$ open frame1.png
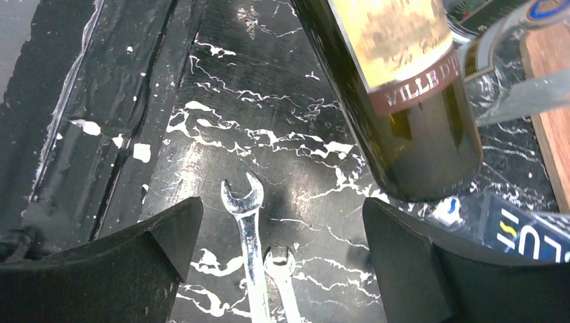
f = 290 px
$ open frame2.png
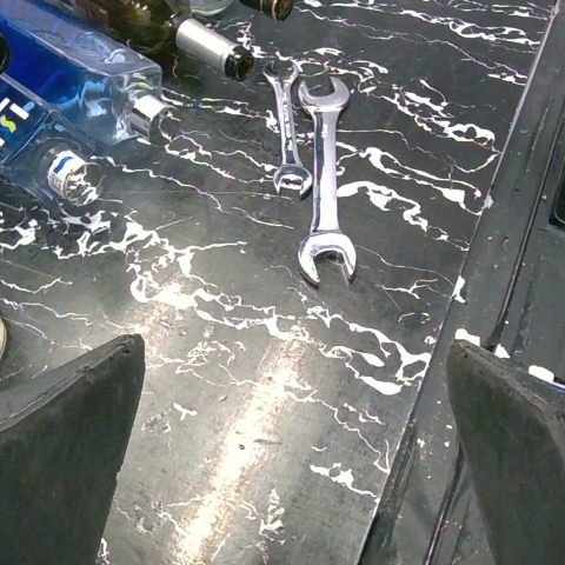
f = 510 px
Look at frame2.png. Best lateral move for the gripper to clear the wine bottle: right.
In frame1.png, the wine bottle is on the right.
